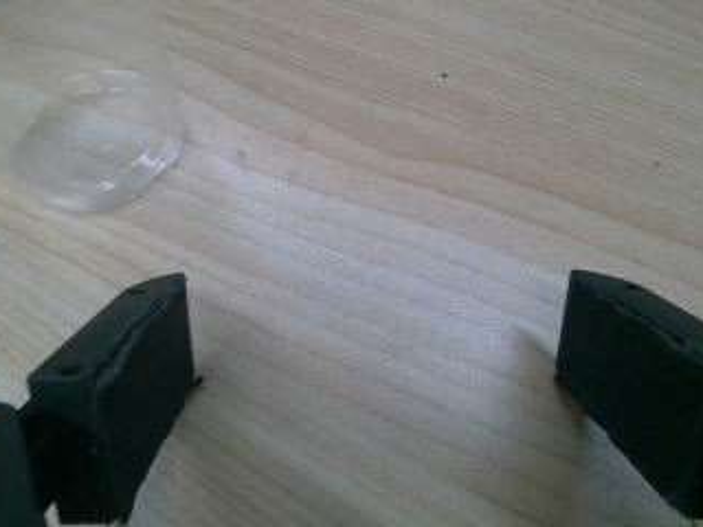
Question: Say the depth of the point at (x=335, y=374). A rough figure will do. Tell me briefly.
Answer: Its depth is about 10 cm.

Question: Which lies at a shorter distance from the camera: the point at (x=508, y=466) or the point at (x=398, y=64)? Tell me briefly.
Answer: The point at (x=508, y=466) is nearer the lens.

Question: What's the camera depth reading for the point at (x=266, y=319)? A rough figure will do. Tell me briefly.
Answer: The point at (x=266, y=319) sits about 11 cm away.

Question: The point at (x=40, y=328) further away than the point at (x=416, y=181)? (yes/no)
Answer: No.

